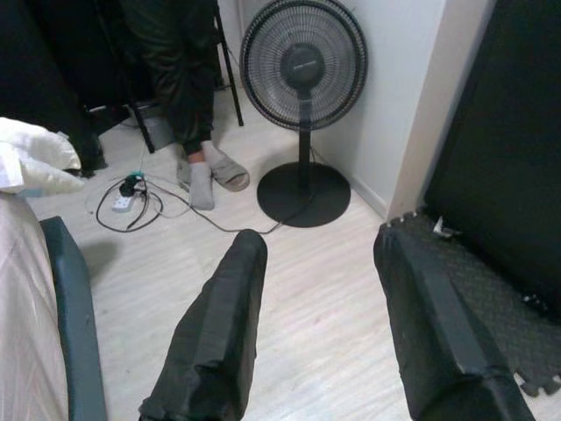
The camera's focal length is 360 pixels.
Find the distance between point (318, 19) and the camera.
1. 40 centimeters
2. 87 centimeters
3. 191 centimeters
Answer:
2. 87 centimeters
depth of point (518, 283)
1. 95 centimeters
2. 174 centimeters
Answer:
1. 95 centimeters
How far into the scene is point (403, 35), counting from the camera?
1. 80 centimeters
2. 55 centimeters
Answer:
1. 80 centimeters
point (244, 163) vs point (427, 85), which is further away
1. point (244, 163)
2. point (427, 85)
Answer:
1. point (244, 163)
Is point (337, 349) more distant from the camera than 44 centimeters?
1. No
2. Yes
Answer:
2. Yes
point (361, 303) further than 70 centimeters from cam
1. No
2. Yes
Answer:
2. Yes
Report the point-to-point distance between point (518, 283) and point (244, 163).
1. 98 centimeters
2. 168 centimeters
Answer:
1. 98 centimeters
How far are point (427, 85) and point (361, 303) from each other?
1. 107 centimeters
2. 57 centimeters
Answer:
2. 57 centimeters
